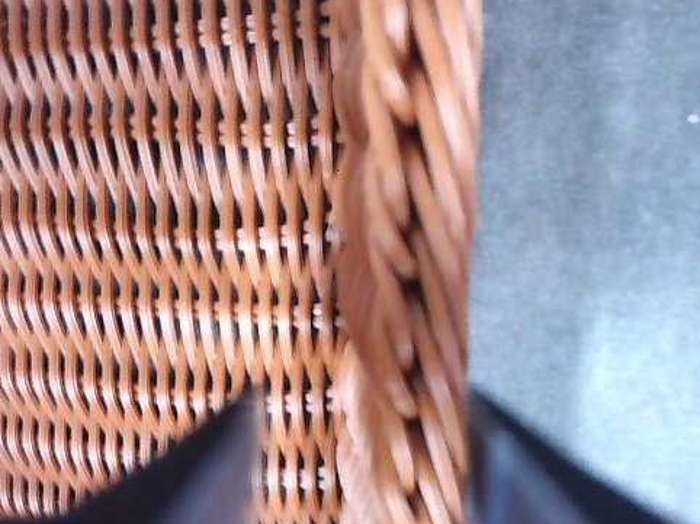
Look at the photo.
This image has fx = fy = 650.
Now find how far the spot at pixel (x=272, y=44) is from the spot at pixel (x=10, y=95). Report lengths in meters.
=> roughly 0.069m
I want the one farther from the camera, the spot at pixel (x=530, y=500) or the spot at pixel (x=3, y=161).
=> the spot at pixel (x=3, y=161)
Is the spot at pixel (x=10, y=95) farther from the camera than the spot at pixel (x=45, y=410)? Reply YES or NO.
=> NO
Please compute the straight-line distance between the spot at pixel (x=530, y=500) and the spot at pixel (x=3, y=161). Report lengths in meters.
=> roughly 0.153m
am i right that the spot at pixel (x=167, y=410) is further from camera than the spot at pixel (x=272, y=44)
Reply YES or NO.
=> YES
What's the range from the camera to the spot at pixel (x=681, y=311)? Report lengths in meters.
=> roughly 0.149m
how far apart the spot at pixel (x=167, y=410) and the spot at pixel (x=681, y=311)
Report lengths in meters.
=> roughly 0.132m
